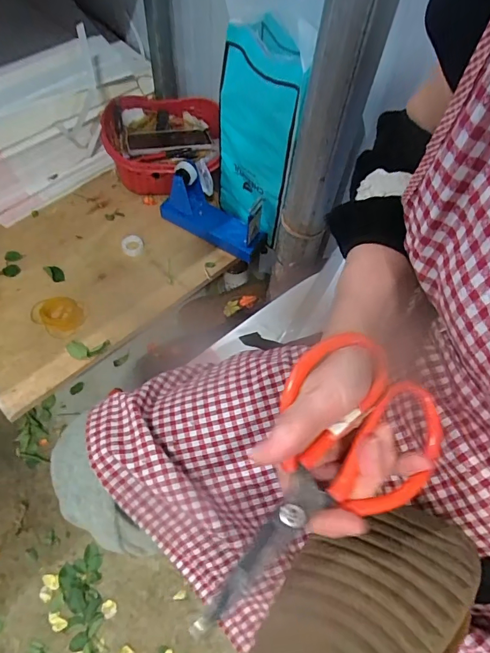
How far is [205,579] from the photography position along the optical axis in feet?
1.42

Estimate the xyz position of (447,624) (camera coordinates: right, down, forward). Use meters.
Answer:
(0.109, 0.161, 0.228)

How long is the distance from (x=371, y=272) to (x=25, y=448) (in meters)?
0.86

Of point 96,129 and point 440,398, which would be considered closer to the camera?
point 440,398

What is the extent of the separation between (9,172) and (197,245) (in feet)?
1.14

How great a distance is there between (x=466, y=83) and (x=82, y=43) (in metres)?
0.75

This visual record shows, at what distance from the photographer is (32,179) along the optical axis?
30.26 inches

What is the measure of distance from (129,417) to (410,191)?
328 mm

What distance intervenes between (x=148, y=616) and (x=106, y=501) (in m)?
0.51

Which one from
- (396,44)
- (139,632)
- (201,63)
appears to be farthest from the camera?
(201,63)

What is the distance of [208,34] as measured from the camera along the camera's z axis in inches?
35.51

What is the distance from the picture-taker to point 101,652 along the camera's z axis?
29.27 inches

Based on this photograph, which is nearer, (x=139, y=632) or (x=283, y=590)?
(x=283, y=590)

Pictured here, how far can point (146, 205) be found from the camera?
82.7 cm

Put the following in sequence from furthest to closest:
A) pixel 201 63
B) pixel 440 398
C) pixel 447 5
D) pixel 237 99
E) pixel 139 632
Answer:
pixel 201 63
pixel 139 632
pixel 237 99
pixel 440 398
pixel 447 5

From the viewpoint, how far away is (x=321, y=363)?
256mm

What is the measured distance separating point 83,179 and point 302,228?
459mm

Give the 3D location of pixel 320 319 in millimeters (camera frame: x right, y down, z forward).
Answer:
(107, -9, 594)

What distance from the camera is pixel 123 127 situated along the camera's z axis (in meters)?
0.80

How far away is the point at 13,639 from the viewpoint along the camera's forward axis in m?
0.75

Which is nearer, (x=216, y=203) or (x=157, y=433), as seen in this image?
(x=157, y=433)

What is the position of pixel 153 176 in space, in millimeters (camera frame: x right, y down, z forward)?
(-168, -276, 774)

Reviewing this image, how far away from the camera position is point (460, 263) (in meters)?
0.22
